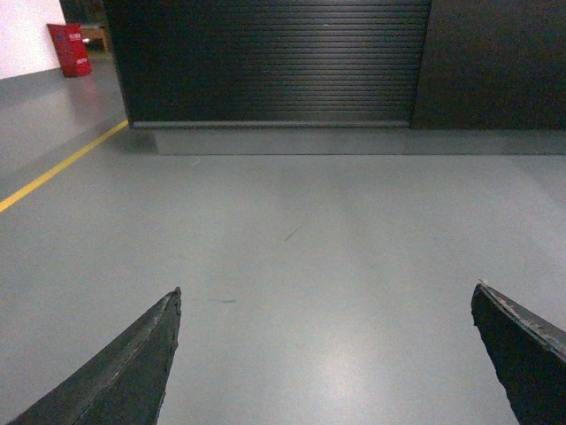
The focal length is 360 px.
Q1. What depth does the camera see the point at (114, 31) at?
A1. 151.6 centimeters

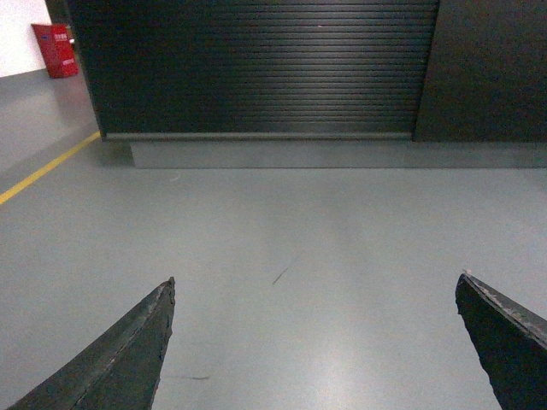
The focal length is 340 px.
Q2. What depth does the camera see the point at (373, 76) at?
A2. 133.9 centimeters

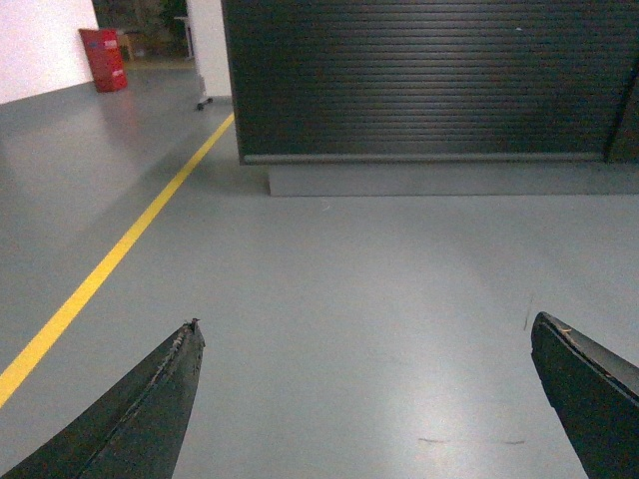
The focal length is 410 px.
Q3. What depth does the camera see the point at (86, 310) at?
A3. 106.3 centimeters

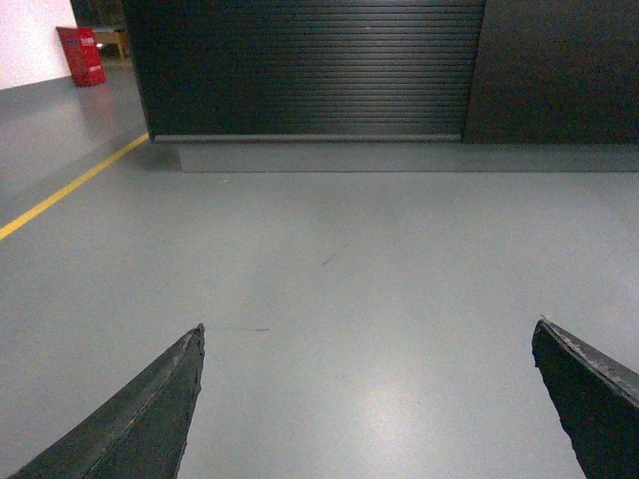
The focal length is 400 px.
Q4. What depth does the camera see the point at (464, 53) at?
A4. 150.5 centimeters

